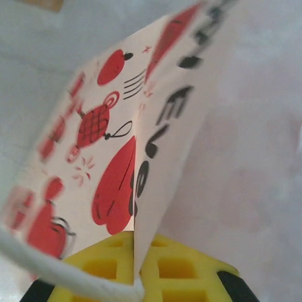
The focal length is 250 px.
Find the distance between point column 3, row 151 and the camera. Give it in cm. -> about 28.3 cm
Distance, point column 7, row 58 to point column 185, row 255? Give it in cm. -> about 32.3 cm
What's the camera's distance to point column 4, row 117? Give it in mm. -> about 286 mm
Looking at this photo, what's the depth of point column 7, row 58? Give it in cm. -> about 29.3 cm
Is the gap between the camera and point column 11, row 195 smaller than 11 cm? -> no
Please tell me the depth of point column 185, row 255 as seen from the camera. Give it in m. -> about 0.072 m
